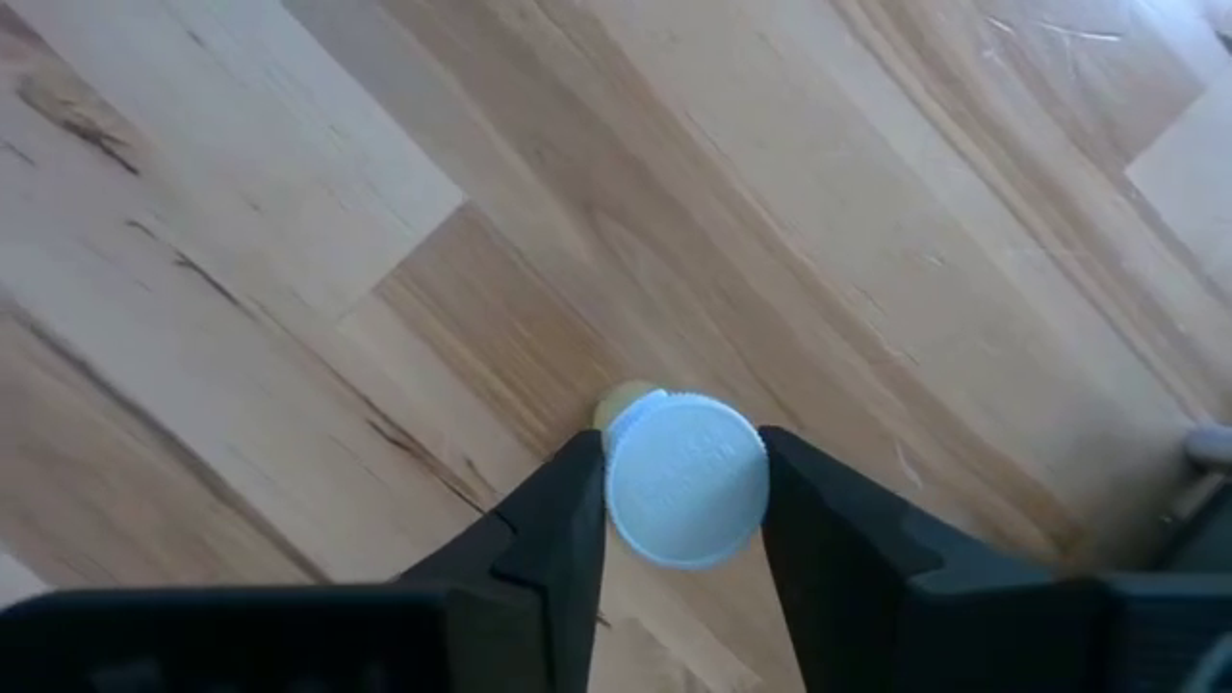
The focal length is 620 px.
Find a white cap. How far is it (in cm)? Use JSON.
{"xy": [686, 489], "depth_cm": 9.4}
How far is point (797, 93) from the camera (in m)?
0.156
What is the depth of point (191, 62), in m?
0.141
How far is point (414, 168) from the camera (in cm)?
14.7
